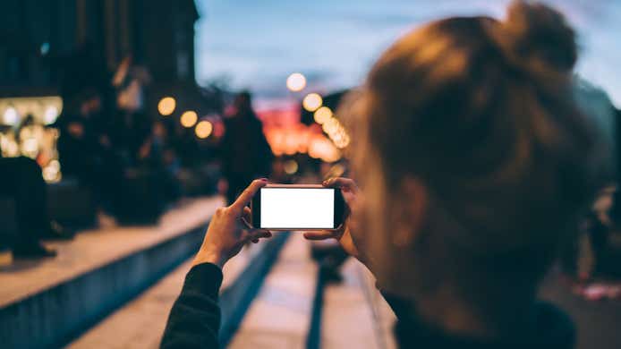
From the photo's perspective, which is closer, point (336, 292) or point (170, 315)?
point (170, 315)

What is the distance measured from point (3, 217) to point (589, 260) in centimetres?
751

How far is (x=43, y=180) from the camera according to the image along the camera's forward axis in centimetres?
445

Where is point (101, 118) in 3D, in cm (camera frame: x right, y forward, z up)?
(-255, 672, 68)

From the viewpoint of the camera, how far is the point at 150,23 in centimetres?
3153

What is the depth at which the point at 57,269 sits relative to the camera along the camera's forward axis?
3.80 metres

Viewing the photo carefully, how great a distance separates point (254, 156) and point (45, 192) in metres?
2.44

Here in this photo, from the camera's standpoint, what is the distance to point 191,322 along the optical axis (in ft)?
3.18

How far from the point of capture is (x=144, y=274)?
185 inches

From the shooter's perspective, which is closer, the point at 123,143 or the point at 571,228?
the point at 571,228

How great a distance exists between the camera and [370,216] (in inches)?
31.5

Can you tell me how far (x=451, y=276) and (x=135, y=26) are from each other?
23343mm

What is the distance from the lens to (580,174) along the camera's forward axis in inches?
28.7

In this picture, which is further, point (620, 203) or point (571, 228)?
point (620, 203)

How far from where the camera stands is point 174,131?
42.7 feet

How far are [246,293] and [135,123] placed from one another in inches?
143

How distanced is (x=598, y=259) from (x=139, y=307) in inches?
263

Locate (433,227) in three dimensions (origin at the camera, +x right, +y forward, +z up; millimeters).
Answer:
(167, 747, -72)

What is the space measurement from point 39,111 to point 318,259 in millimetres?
10679

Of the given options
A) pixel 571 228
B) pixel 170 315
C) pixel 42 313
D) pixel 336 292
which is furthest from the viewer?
pixel 336 292

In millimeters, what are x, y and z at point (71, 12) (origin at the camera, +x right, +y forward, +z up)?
(-5428, 12477, 3662)

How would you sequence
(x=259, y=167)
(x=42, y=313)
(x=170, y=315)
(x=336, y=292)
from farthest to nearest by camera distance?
(x=336, y=292), (x=259, y=167), (x=42, y=313), (x=170, y=315)

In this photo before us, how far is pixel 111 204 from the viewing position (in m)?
7.07
